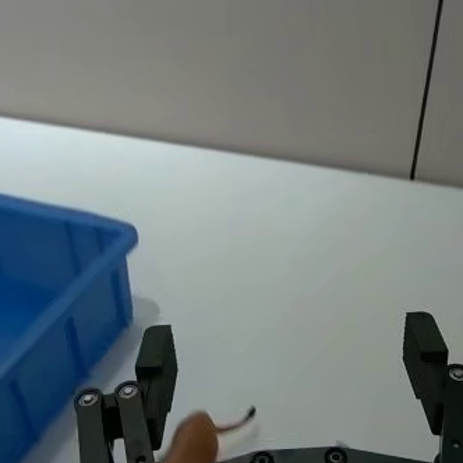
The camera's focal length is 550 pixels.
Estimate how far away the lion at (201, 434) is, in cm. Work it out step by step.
True size ≈ 2.2 cm
Edges: (185, 418), (218, 451)
Apparent size = sqrt((218 - 185)^2 + (451 - 418)^2) = 47 px
Distance from the camera = focal length * true size / apparent size = 550 * 2.2 / 47 = 25.7 cm
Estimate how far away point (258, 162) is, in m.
0.587
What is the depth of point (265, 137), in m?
0.595
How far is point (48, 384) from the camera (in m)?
0.297
